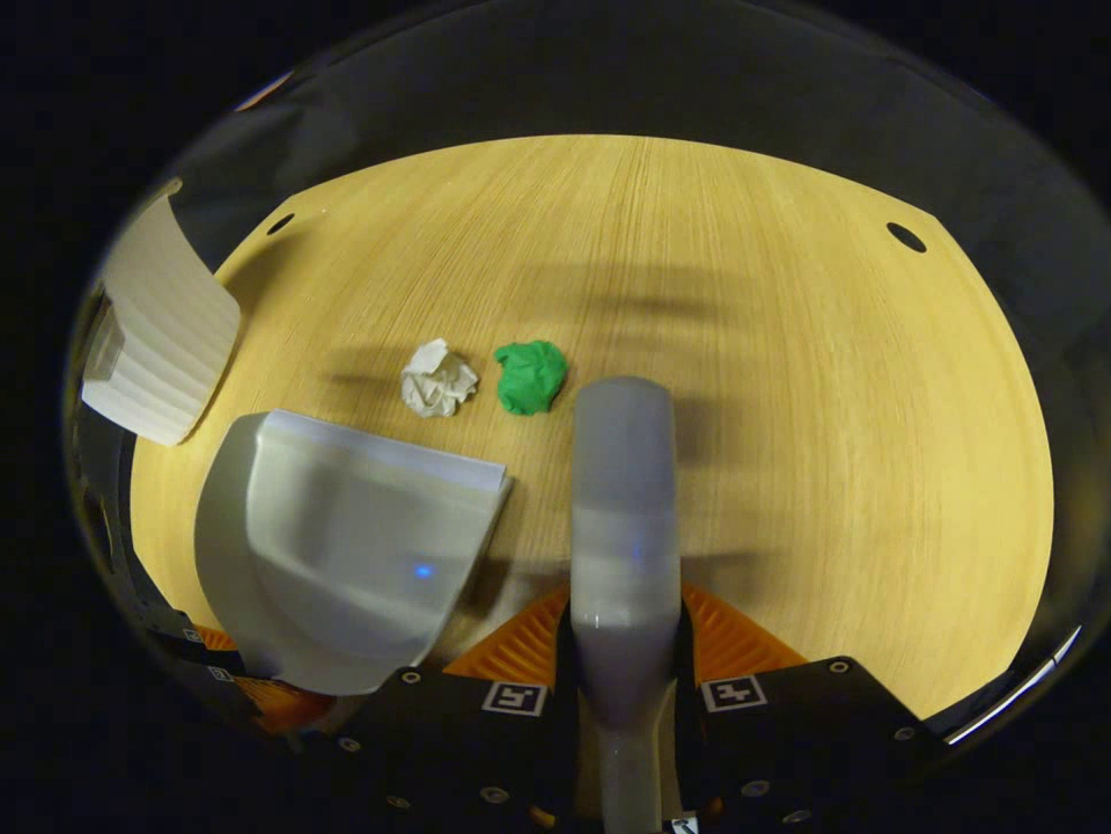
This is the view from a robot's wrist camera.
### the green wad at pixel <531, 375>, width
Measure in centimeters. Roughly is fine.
Approximately 3 centimeters.

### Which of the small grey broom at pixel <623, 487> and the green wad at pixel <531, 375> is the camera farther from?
The green wad.

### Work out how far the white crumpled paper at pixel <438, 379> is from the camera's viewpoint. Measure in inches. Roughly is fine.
Approximately 7 inches.

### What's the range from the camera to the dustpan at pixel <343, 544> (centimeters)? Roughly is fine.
Approximately 15 centimeters.

